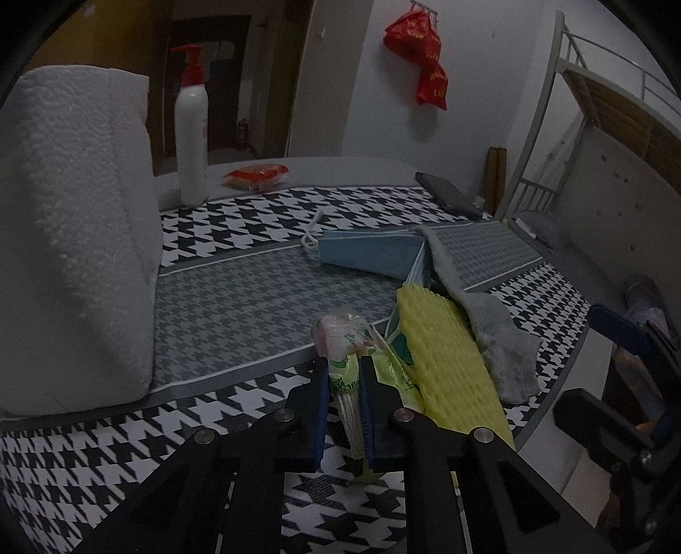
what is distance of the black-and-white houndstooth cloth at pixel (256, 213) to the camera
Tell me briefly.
About 268 mm from the camera.

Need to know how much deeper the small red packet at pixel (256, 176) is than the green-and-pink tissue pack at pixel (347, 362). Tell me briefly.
The gap is 181 mm.

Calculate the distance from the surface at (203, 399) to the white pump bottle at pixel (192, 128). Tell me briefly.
Roughly 259 mm.

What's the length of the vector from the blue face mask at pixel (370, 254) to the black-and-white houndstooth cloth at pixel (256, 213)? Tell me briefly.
It comes to 146 mm.

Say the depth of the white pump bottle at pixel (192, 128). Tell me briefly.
The camera is 200 mm from the white pump bottle at pixel (192, 128).

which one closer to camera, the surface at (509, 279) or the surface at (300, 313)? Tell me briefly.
Looks like the surface at (300, 313).

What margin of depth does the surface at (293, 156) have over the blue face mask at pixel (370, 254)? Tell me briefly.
About 1579 mm.

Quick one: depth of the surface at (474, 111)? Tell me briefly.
Around 1334 mm.

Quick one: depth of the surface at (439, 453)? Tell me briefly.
The surface at (439, 453) sits about 61 mm away.

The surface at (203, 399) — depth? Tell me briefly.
It's 122 mm away.

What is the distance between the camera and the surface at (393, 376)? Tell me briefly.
About 121 mm from the camera.

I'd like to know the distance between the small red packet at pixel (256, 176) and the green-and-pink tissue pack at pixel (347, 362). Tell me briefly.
Straight line: 283 mm.

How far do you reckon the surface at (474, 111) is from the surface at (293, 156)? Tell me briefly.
Looks like 1398 mm.

